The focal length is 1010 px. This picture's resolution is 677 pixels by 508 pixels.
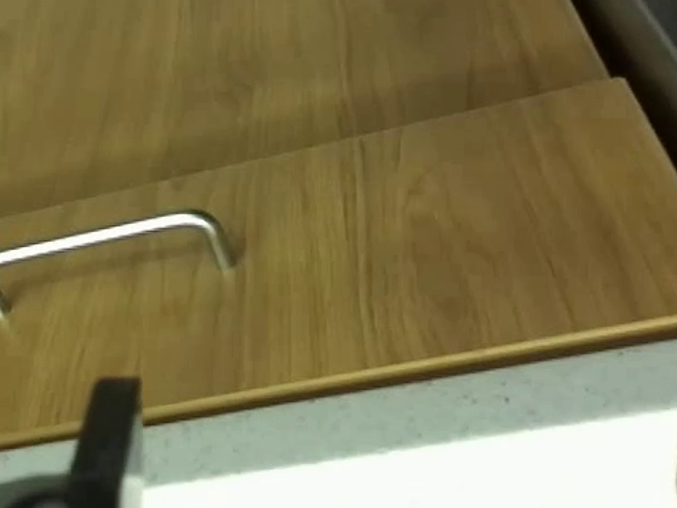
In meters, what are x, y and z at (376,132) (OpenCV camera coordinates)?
(0.016, -0.054, 0.455)

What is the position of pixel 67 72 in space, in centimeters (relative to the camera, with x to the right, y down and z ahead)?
(-16.6, -11.2, 60.4)

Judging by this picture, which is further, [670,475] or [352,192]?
[352,192]

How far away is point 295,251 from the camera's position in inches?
15.80

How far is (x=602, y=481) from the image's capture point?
33.7 cm

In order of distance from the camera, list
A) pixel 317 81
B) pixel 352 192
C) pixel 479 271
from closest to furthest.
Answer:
1. pixel 479 271
2. pixel 352 192
3. pixel 317 81

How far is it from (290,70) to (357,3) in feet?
0.24

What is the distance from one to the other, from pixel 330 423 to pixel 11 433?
118 millimetres

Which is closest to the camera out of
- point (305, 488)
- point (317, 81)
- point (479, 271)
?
point (305, 488)

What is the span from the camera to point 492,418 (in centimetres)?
32.6

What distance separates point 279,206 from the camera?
427 millimetres

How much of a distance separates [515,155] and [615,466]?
5.42 inches

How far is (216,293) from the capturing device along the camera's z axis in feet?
1.29

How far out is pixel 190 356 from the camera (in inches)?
14.39

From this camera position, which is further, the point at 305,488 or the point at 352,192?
the point at 352,192

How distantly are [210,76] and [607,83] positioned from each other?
0.21 metres

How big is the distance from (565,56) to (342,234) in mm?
156

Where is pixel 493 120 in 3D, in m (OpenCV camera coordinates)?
(0.064, -0.057, 0.442)

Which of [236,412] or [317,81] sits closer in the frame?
[236,412]

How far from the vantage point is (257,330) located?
1.209ft

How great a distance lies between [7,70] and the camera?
629mm

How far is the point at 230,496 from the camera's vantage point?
0.33 metres

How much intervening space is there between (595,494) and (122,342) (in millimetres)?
176
